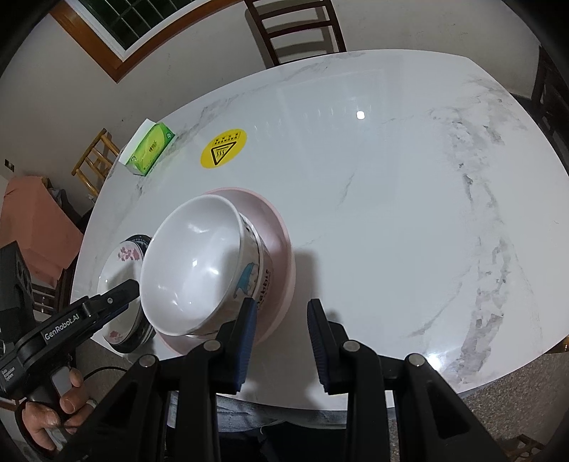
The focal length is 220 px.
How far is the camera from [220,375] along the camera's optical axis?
6.7 cm

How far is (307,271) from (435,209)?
0.527 feet

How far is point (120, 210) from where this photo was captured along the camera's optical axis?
440 millimetres

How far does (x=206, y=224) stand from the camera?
192 millimetres

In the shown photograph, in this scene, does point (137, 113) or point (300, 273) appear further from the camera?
point (137, 113)

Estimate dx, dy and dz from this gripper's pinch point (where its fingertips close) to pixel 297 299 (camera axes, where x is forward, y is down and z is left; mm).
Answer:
(86, 17, -16)

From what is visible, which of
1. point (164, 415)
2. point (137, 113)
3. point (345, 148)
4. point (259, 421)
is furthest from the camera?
point (137, 113)

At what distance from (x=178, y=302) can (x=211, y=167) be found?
250 mm

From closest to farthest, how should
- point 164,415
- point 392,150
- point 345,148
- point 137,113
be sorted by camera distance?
point 164,415 → point 392,150 → point 345,148 → point 137,113

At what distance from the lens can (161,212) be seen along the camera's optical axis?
1.159 feet

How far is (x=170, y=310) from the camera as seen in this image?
169 millimetres

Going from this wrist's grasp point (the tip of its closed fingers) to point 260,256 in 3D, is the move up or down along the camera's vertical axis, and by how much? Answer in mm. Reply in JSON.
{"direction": "up", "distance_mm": 29}

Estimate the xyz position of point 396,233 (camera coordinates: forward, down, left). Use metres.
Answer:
(0.203, -0.013, -0.120)

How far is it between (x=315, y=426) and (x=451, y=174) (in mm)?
344

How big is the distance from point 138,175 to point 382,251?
578 mm

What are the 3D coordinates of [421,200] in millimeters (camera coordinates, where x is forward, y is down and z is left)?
(204, -50, -157)

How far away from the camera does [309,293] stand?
214 mm

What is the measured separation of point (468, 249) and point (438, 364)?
0.121 metres

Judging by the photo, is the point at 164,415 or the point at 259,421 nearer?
the point at 164,415

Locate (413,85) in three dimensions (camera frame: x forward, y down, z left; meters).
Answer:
(0.271, -0.303, -0.251)

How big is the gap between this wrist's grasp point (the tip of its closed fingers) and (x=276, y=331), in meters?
0.095

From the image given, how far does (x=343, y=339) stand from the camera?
0.084 meters

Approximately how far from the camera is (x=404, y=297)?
179 millimetres

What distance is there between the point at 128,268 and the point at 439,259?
1.455ft

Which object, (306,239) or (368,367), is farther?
(306,239)

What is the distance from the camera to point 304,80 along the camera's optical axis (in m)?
0.372

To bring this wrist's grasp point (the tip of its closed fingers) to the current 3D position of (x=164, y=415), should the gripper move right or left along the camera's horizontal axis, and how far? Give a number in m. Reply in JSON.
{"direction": "left", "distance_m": 0.043}
